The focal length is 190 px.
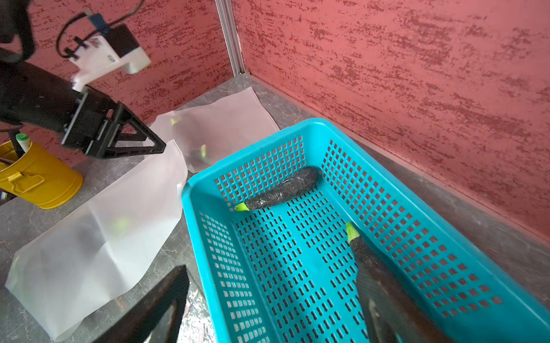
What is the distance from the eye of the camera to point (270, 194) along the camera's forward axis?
13.55 inches

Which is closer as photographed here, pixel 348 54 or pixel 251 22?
pixel 348 54

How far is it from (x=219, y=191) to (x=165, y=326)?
244 mm

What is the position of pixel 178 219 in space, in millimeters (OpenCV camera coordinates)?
(-173, 90, 359)

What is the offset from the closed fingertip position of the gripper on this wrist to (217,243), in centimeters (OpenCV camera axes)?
(-7.6, 4.7, 17.3)

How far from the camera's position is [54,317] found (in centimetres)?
29.9

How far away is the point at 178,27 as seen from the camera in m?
0.547

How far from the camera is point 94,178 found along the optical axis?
0.463 meters

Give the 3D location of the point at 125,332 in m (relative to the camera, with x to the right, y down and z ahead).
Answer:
(-0.046, 0.049, 0.061)

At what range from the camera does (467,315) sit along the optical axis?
212 mm

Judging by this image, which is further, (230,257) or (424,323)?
(230,257)

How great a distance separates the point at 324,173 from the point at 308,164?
0.034 metres

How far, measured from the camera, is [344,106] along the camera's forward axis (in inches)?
18.11

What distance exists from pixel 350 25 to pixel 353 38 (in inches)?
0.80

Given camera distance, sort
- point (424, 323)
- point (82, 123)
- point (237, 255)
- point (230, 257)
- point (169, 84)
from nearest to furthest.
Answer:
1. point (424, 323)
2. point (82, 123)
3. point (230, 257)
4. point (237, 255)
5. point (169, 84)

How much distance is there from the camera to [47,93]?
0.196 meters

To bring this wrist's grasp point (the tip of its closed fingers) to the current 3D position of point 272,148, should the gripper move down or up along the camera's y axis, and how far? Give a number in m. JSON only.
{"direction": "up", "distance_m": 0.082}

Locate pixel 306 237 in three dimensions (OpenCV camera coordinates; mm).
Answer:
(58, 110, 324)

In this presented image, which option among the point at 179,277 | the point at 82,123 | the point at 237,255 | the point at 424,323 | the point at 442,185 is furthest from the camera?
the point at 442,185

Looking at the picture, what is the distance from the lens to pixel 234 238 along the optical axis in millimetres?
333

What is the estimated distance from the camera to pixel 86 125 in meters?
0.209

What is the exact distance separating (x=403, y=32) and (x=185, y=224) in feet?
1.551

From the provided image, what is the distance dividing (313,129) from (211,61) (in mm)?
505

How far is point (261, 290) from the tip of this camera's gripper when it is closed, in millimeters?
227

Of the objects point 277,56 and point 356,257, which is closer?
point 356,257

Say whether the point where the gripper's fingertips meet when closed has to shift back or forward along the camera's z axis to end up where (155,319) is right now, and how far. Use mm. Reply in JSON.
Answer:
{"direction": "back", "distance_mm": 25}

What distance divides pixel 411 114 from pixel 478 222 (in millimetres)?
194
